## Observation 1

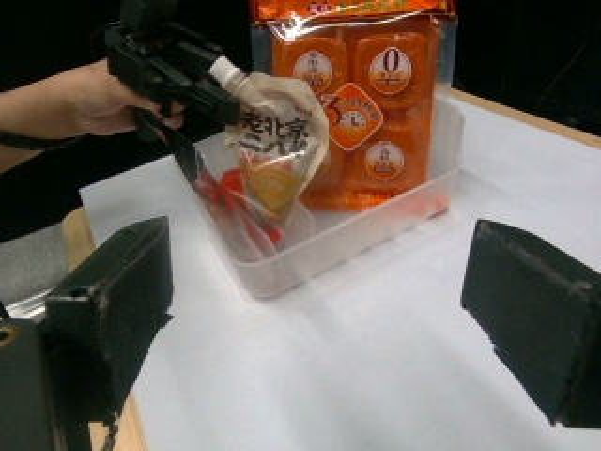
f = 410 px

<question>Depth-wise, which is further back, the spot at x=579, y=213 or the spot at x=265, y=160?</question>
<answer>spot at x=579, y=213</answer>
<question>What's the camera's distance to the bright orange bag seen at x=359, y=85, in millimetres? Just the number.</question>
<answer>366</answer>
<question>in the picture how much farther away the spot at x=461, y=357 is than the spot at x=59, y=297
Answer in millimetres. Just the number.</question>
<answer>221</answer>
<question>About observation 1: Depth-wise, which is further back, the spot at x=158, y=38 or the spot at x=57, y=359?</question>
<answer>spot at x=158, y=38</answer>
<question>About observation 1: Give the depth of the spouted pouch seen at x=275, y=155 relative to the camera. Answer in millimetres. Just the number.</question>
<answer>321</answer>
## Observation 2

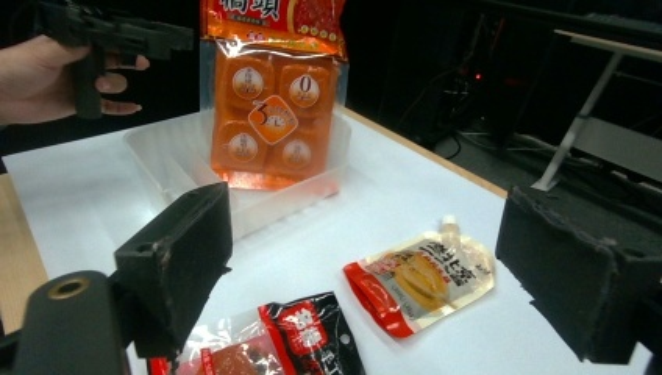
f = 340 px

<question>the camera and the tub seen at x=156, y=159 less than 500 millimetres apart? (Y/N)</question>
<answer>Y</answer>
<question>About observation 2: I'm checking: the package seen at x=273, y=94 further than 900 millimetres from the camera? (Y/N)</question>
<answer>N</answer>
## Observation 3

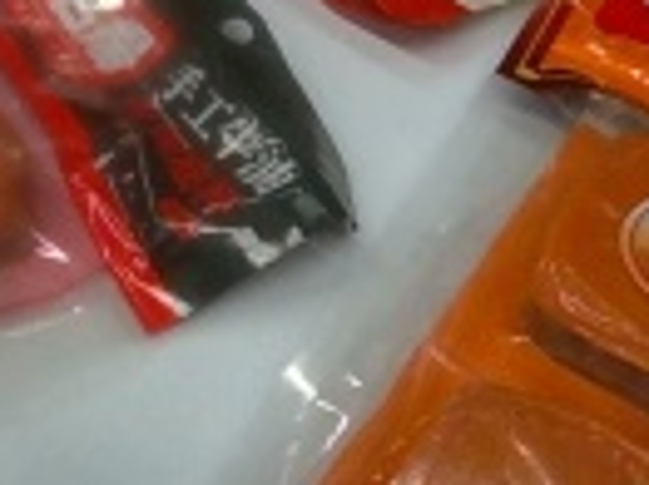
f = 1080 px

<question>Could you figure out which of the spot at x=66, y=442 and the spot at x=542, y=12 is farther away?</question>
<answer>spot at x=542, y=12</answer>
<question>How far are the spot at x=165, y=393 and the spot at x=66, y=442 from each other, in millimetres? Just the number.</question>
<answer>21</answer>
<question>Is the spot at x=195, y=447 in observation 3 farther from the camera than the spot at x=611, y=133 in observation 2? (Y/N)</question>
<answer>N</answer>
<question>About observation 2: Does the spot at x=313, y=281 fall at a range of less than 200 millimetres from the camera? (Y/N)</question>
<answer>N</answer>
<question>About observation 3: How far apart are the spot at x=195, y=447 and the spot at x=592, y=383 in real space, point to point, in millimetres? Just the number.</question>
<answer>71</answer>
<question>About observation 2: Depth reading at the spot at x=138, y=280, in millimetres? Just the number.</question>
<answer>64</answer>
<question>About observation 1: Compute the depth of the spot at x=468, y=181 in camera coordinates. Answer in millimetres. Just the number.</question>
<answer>429</answer>
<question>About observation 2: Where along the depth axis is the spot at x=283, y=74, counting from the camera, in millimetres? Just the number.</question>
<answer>404</answer>
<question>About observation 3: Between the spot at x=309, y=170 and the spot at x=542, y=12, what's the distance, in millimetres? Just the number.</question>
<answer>85</answer>
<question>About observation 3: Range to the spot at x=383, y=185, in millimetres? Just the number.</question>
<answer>249</answer>
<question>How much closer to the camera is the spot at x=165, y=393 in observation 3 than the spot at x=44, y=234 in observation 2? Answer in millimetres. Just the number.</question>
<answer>152</answer>
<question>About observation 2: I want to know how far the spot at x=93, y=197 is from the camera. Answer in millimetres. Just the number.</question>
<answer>409</answer>
